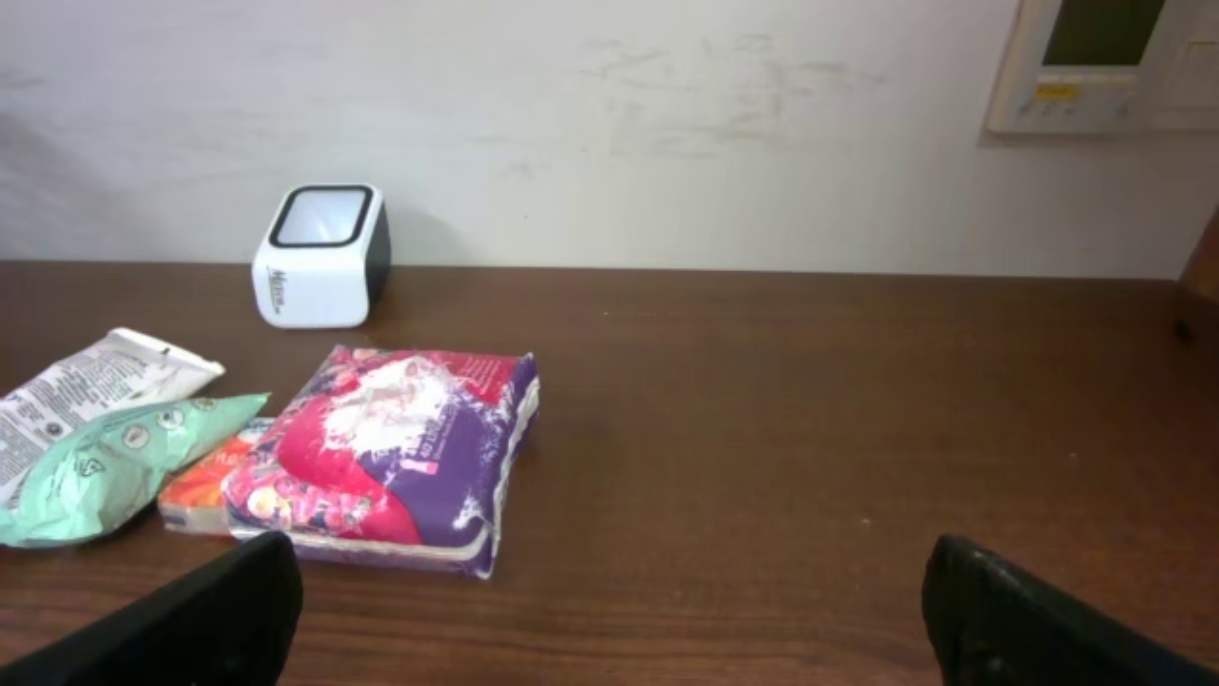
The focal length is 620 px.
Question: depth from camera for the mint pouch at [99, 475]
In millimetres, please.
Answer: roughly 288 mm

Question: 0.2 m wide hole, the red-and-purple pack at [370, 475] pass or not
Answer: yep

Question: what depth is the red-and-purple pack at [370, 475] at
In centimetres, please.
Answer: roughly 27 cm

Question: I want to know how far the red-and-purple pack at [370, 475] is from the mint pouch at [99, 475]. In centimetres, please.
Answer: roughly 13 cm

